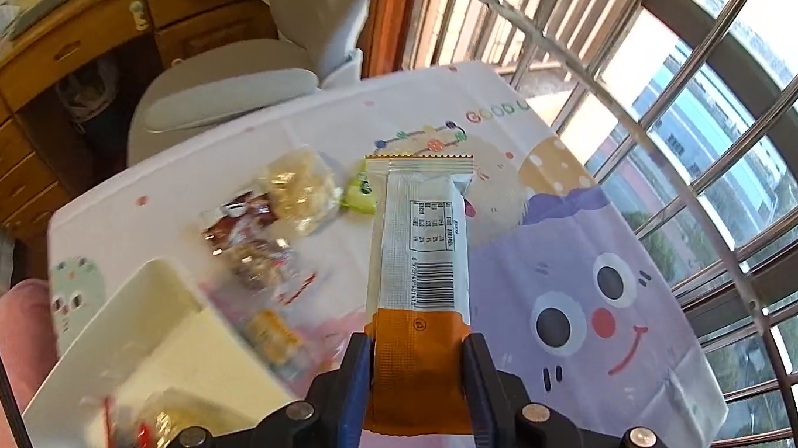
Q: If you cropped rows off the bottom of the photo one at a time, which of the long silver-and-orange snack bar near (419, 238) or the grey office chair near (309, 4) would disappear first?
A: the long silver-and-orange snack bar
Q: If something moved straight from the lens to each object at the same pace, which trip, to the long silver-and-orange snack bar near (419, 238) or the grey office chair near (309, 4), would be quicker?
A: the long silver-and-orange snack bar
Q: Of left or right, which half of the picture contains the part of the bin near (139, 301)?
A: left
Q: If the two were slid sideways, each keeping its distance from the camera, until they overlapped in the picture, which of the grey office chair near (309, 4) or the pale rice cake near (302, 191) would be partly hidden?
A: the grey office chair
